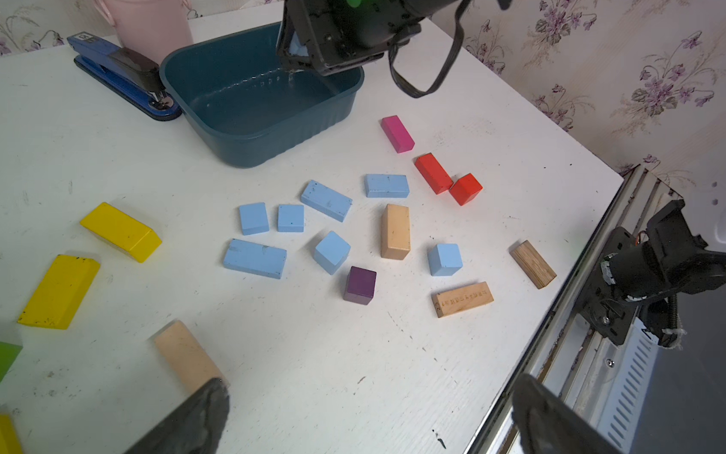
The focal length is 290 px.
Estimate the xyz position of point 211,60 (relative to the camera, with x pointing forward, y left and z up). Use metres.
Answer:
(0.399, 0.205, 0.212)

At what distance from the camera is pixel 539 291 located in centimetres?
39.1

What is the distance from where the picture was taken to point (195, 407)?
0.080 meters

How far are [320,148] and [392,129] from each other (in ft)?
0.394

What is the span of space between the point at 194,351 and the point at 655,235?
54.4cm

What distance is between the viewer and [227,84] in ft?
1.418

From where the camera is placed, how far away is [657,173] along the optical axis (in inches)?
22.61

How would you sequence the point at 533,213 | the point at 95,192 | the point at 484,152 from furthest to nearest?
the point at 484,152, the point at 533,213, the point at 95,192

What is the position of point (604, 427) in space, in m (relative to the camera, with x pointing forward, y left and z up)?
(0.321, -0.278, -0.216)

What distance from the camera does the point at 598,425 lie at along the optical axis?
1.054ft

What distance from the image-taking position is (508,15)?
0.634 meters

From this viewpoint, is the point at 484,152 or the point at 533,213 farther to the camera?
the point at 484,152

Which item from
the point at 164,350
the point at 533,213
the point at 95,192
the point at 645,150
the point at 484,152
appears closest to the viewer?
the point at 164,350

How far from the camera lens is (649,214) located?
0.517m

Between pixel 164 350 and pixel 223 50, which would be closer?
pixel 164 350

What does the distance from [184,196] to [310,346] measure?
0.223 m

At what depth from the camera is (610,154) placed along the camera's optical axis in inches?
24.27

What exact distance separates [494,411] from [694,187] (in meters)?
0.616

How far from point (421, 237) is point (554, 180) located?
0.301 meters

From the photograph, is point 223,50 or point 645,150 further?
point 645,150

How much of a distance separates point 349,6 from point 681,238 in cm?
43.3

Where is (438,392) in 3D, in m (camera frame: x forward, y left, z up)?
(0.306, -0.082, -0.167)

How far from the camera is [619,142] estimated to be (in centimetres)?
59.5
